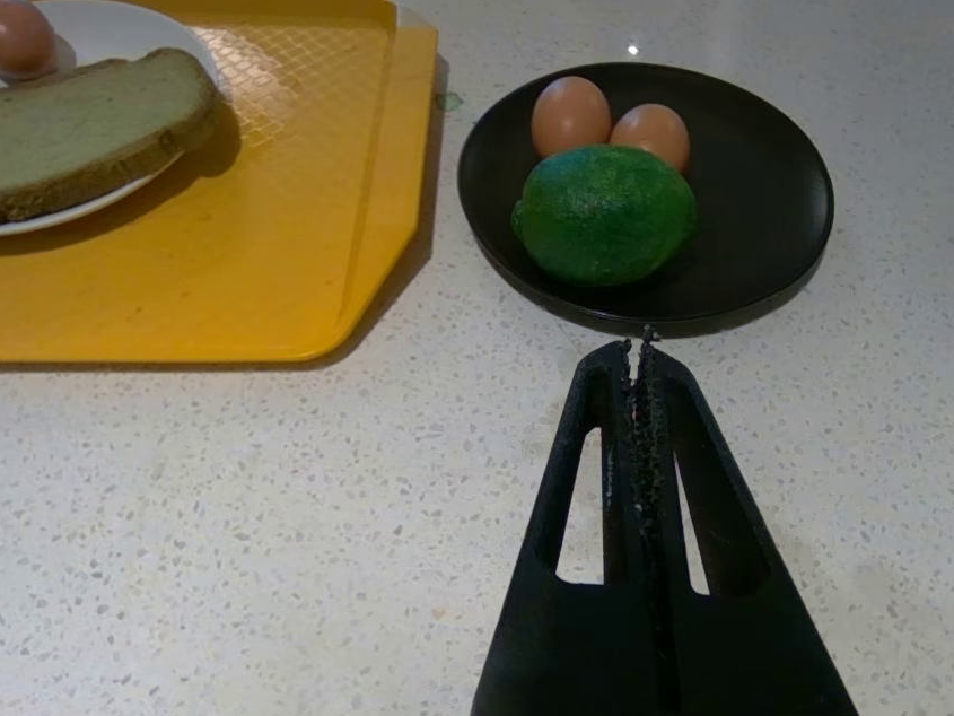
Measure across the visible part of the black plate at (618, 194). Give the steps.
Actual size ≈ 19.8 cm
Endpoints: (460, 194), (832, 194)
Size in the image = 832 − 460 = 372 px
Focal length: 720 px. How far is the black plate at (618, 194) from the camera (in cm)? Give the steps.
Depth = focal length × actual size / size in the image = 720 × 19.8 / 372 = 38.3 cm
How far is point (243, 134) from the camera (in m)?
0.419
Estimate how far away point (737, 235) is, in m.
0.387
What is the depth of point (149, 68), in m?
0.398
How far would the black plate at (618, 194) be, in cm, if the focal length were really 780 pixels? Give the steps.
Depth = focal length × actual size / size in the image = 780 × 19.8 / 372 = 41.5 cm
